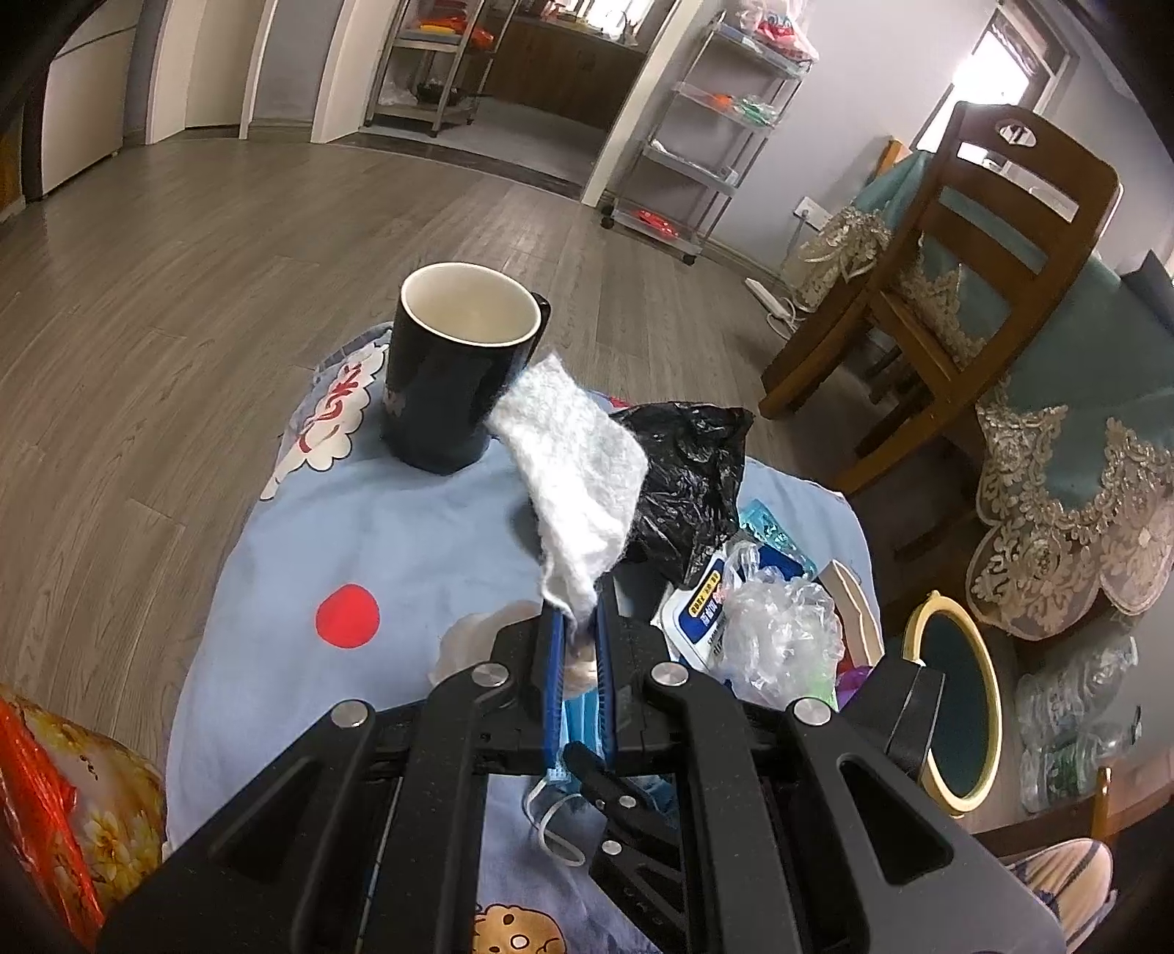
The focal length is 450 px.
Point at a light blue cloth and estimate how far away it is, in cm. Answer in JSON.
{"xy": [438, 551], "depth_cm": 25.5}
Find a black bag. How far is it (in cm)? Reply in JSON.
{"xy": [695, 445], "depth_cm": 29.5}
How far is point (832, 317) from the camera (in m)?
0.83
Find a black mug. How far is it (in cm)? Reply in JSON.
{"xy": [438, 398], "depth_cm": 23.5}
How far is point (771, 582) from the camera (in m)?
0.26
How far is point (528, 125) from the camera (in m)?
2.18
